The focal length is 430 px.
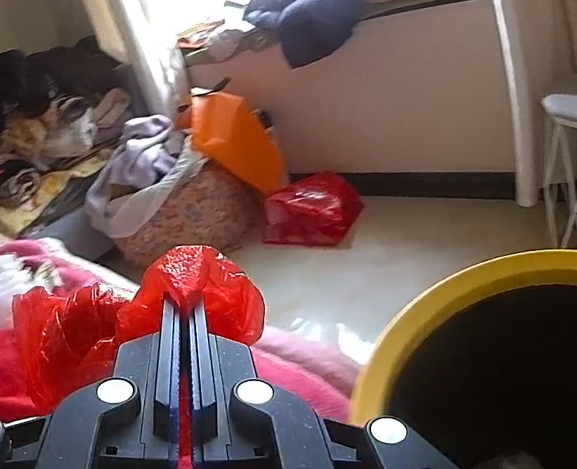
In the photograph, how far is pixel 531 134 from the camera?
94.8cm

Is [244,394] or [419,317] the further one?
[419,317]

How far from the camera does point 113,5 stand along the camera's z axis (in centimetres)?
158.3

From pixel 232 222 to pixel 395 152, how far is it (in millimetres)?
652

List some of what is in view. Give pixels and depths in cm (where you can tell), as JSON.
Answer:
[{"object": "crumpled red plastic bag", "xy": [116, 321]}, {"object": "yellow-rimmed trash bin", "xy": [552, 434]}, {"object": "floral laundry basket", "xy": [186, 209], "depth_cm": 147.0}, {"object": "orange bag", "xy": [235, 145], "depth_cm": 150.6}]

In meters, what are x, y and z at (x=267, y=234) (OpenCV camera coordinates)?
(-0.077, 0.000, 1.580)

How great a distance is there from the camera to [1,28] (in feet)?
6.485

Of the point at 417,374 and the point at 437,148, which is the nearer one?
the point at 417,374

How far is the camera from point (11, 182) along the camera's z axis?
4.827 ft

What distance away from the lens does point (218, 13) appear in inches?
74.68

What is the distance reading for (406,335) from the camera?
29.2 cm

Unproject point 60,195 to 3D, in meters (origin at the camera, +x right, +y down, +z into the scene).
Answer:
(-0.941, -0.154, 1.611)

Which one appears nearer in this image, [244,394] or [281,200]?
[244,394]

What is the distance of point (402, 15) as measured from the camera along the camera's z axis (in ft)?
3.903

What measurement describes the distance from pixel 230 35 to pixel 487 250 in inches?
49.32

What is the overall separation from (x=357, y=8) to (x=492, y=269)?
1166 millimetres

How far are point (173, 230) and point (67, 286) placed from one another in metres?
0.972

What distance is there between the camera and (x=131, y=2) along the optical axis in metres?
1.581
